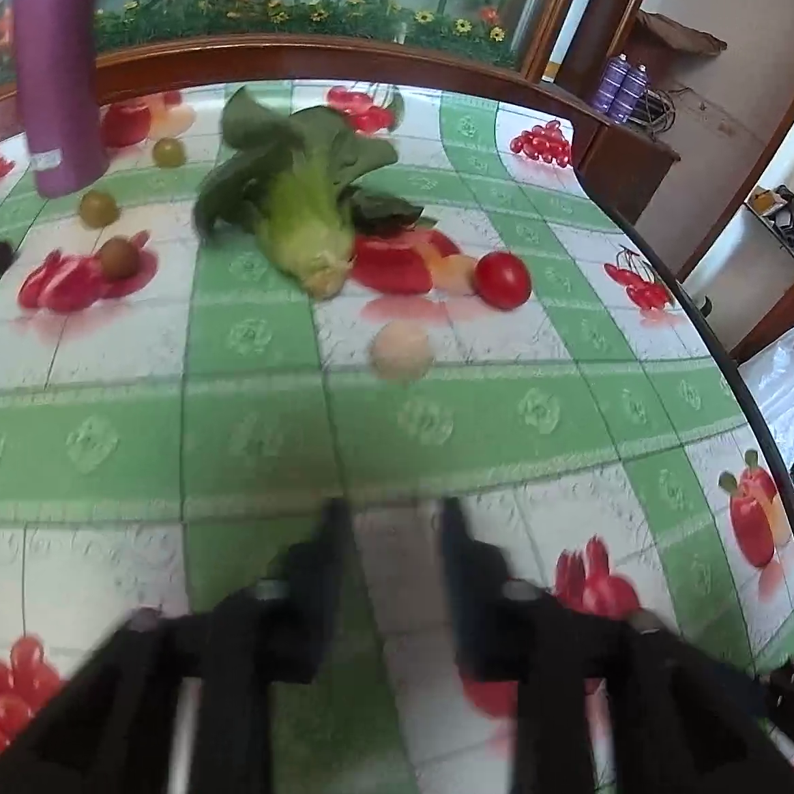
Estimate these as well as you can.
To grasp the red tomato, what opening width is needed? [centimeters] 3.4 cm.
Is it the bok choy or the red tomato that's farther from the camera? The red tomato.
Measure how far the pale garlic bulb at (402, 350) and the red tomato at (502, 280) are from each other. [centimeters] 6.8 cm.
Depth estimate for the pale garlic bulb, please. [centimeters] 18.9 cm.
